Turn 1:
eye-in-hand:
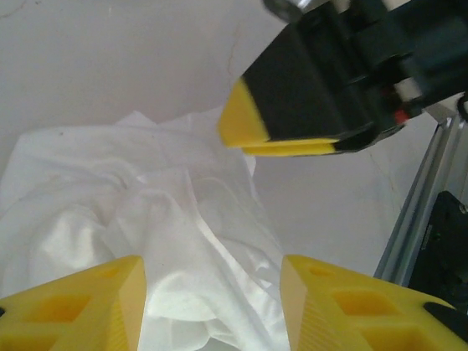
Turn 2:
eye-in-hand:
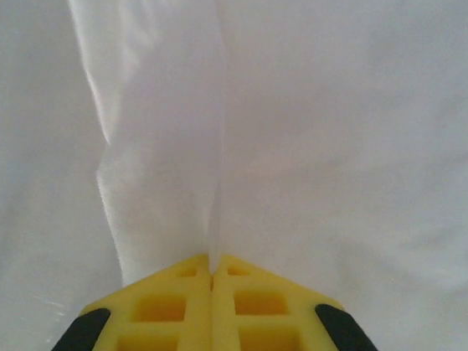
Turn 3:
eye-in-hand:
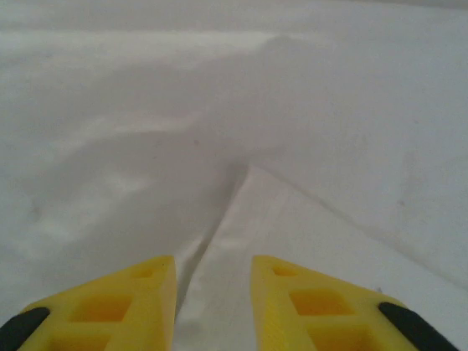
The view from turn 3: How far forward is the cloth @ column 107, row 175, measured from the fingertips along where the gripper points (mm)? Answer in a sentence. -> Depth-wise, along the approach, the cloth @ column 107, row 175 lies in front of the fingers by 42 mm.
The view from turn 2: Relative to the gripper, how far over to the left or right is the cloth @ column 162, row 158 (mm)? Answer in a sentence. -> Laterally, the cloth @ column 162, row 158 lies away from the gripper tips by 19 mm left.
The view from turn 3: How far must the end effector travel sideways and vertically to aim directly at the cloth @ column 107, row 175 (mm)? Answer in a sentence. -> Before approaching the cloth @ column 107, row 175, the arm must first move 41 mm left and 7 mm up.
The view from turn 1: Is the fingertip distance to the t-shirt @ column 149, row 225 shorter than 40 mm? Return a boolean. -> False
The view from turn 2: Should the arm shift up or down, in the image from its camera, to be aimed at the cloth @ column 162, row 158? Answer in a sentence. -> To face the cloth @ column 162, row 158 head-on, the arm should shift in its camera frame up.
